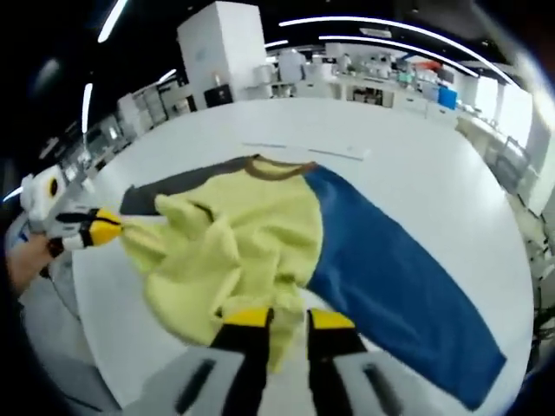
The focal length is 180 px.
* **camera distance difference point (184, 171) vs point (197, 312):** 22.8cm
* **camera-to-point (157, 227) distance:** 22.2cm
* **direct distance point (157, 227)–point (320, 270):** 23.2cm
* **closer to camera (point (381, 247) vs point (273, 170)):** Point (381, 247)
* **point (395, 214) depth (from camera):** 21.9cm
